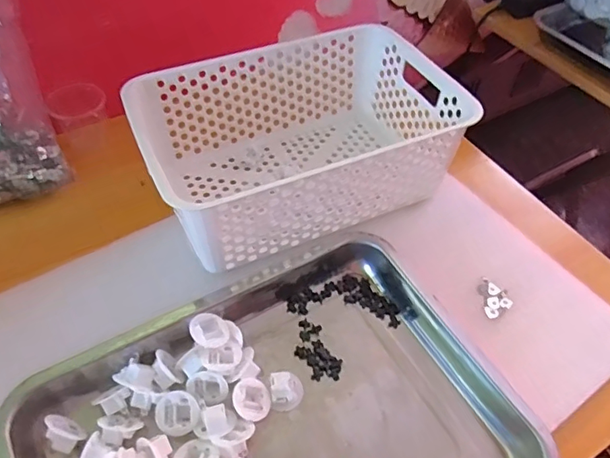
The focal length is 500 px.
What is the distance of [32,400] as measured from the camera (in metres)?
0.410

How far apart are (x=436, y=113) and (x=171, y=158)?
1.065ft

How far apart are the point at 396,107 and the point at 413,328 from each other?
0.300m

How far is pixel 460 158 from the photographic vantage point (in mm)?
667

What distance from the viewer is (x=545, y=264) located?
53.7 centimetres

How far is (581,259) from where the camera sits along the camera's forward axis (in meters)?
0.572

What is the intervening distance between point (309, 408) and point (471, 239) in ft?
0.862

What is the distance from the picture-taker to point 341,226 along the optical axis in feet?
1.773

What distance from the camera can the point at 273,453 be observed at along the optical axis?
0.411 metres

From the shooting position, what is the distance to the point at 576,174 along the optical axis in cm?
127.7

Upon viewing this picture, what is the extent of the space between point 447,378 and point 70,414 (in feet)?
1.096

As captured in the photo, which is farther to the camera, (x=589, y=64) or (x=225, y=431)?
(x=589, y=64)

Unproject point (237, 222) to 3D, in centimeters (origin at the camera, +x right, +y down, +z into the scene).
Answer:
(-6.2, -0.6, 45.7)

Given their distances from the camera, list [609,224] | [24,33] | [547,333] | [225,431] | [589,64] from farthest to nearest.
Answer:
[609,224] > [589,64] > [24,33] > [547,333] > [225,431]

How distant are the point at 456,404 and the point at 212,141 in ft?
1.361

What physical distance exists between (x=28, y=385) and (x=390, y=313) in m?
0.325

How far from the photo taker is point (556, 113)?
140.6cm

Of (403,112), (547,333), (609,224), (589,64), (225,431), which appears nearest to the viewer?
(225,431)

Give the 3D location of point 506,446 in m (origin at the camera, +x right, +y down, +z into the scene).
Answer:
(0.166, 0.179, 0.409)

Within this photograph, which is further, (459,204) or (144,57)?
(144,57)

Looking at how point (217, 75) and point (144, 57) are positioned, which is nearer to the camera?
point (217, 75)

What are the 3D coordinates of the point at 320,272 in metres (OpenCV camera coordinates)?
(0.016, 0.047, 0.532)

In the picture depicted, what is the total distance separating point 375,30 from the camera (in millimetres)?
615
